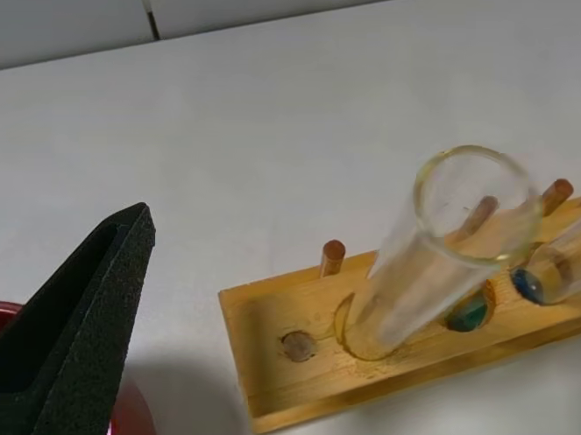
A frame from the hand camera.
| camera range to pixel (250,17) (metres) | 0.34 |
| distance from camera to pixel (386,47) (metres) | 0.33 |
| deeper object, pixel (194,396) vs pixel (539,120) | pixel (539,120) |
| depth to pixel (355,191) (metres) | 0.29 |
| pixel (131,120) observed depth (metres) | 0.31 |
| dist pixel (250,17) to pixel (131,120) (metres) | 0.09 |
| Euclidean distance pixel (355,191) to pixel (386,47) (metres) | 0.10 |
